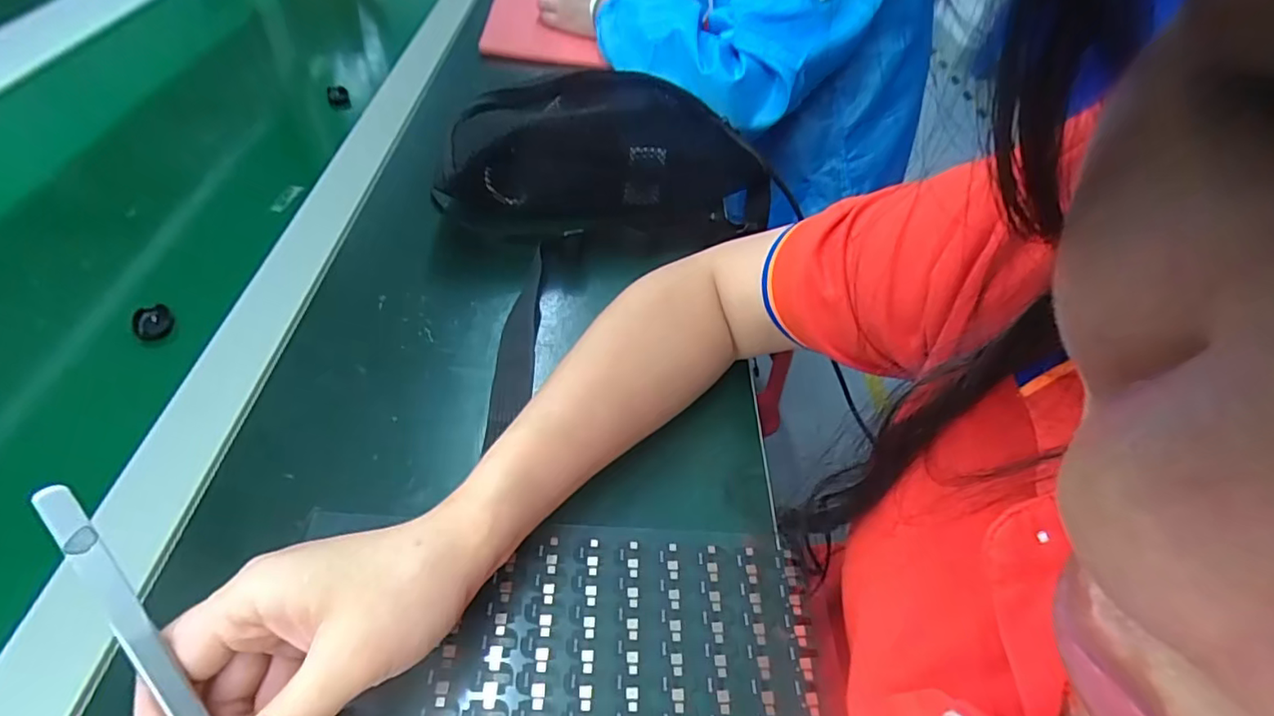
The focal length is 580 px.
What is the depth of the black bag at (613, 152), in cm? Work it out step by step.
Edges: (432, 195), (789, 191)
Real size: about 29.6 cm
Size in the image = sqrt((789 - 432)^2 + (195 - 191)^2) = 357 px
Distance = focal length * real size / size in the image = 580 * 29.6 / 357 = 48.1 cm
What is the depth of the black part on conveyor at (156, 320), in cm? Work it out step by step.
Edges: (131, 323), (175, 323)
Real size: about 2.9 cm
Size in the image = 175 - 131 = 44 px
Distance = focal length * real size / size in the image = 580 * 2.9 / 44 = 38.2 cm
